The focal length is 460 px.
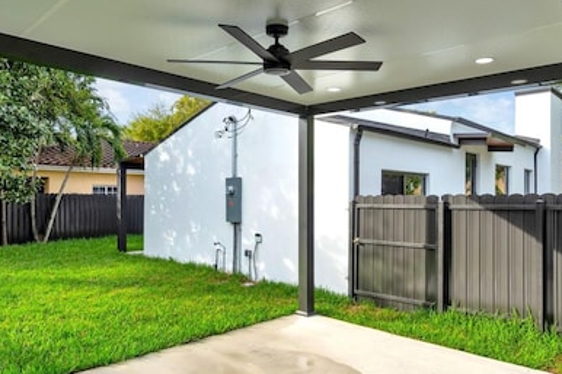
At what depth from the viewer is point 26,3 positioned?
8.77ft

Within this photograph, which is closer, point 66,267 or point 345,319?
point 345,319

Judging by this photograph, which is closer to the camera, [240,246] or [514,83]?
[514,83]

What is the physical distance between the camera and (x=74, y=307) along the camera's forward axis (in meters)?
5.66

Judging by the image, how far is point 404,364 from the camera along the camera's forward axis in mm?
3927

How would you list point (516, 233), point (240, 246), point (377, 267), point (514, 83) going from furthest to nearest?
point (240, 246) > point (377, 267) > point (516, 233) > point (514, 83)

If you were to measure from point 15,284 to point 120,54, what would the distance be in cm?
512

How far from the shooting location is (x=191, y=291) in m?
6.77

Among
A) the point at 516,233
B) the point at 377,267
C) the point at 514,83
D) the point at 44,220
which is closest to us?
the point at 514,83

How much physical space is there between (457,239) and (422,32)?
9.99 feet

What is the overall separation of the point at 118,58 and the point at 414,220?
3.95 meters

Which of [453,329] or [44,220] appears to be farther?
[44,220]

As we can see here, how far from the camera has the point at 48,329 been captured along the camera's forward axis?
185 inches

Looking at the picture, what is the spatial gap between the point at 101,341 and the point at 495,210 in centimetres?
447

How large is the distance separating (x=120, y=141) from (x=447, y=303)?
11.0 metres

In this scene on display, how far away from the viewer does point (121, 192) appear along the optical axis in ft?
37.6

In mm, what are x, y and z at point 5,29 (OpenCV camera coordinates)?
(-1865, -1057, 3070)

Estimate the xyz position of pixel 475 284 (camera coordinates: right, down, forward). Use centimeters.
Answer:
(226, 114, 534)

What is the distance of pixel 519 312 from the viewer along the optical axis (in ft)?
16.3

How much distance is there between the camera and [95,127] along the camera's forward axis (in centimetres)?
1213

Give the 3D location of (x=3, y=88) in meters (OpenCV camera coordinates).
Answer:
(-5.57, -1.97, 9.06)

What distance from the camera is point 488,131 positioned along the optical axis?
850 cm

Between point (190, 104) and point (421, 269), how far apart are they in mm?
21083
